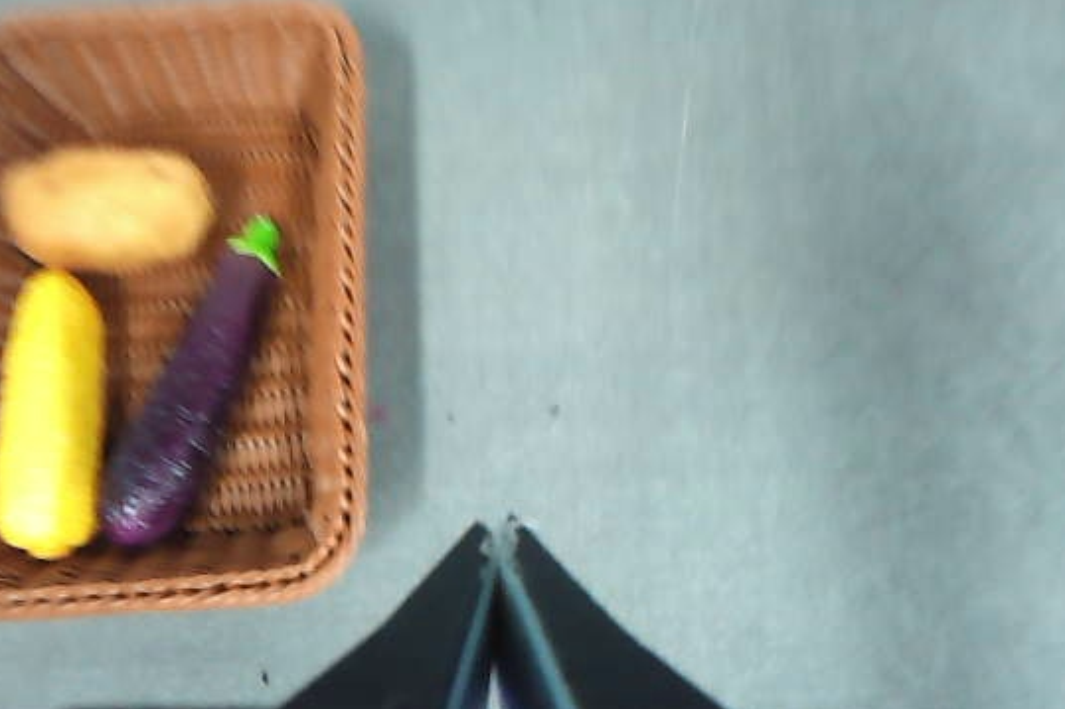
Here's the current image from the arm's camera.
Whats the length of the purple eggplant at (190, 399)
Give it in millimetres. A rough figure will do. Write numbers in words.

one hundred seventy-three millimetres

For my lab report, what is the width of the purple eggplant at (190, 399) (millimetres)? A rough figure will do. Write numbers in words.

thirty-six millimetres

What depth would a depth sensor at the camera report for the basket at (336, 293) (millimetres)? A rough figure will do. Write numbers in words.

four hundred eight millimetres

